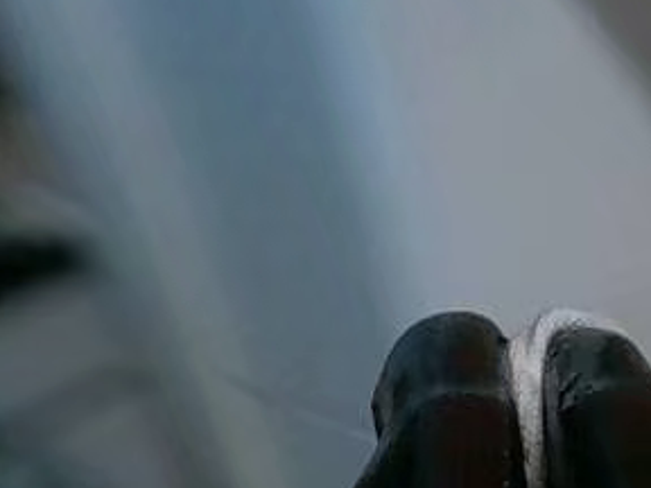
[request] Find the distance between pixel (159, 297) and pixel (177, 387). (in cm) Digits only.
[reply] 4.8
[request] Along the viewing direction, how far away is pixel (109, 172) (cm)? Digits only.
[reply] 37.9
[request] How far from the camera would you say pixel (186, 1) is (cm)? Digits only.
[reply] 30.7
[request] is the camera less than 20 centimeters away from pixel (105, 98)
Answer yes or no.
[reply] No
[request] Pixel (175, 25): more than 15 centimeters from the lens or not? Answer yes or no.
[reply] Yes
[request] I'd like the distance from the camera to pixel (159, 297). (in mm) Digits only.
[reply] 395
